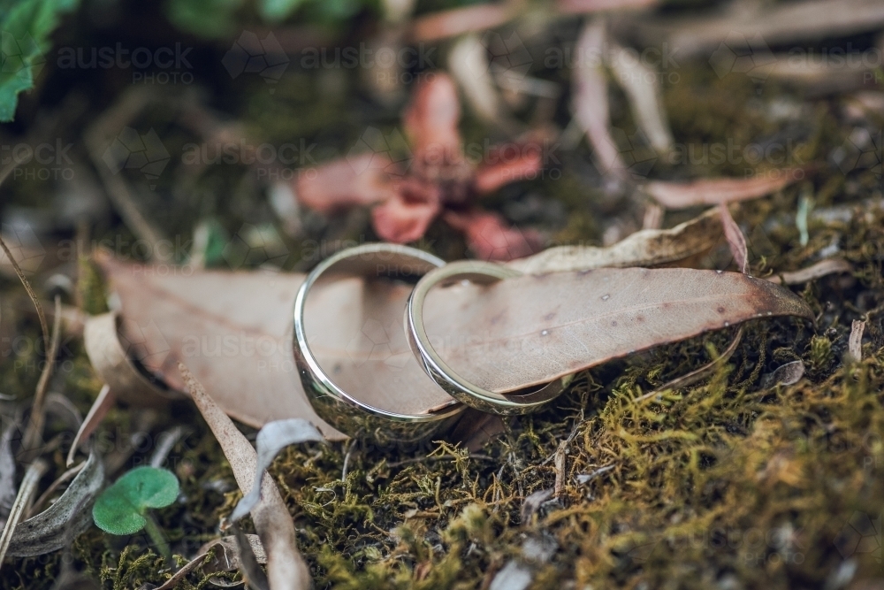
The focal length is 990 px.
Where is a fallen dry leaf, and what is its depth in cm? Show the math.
Pixel: (452, 318)
Endpoints: (144, 345), (807, 313)
Apparent span = sqrt((807 - 144)^2 + (345 - 313)^2) = 664 px
Real span ≈ 7.3 cm
Depth = focal length * real span / apparent span = 990 * 7.3 / 664 = 10.9 cm
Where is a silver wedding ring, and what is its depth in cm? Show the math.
Pixel: (323, 383)
Endpoints: (357, 247), (371, 440)
Apparent span = sqrt((371 - 357)^2 + (440 - 247)^2) = 194 px
Real span ≈ 2.0 cm
Depth = focal length * real span / apparent span = 990 * 2.0 / 194 = 10.2 cm
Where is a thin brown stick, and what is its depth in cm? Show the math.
Pixel: (43, 386)
Endpoints: (29, 451), (59, 297)
Apparent span = sqrt((59 - 29)^2 + (451 - 297)^2) = 157 px
Real span ≈ 1.8 cm
Depth = focal length * real span / apparent span = 990 * 1.8 / 157 = 11.4 cm
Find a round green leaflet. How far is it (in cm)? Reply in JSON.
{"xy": [134, 499], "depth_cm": 10.4}
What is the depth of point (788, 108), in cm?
13.5
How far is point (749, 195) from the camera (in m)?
0.119
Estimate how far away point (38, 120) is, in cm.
14.2
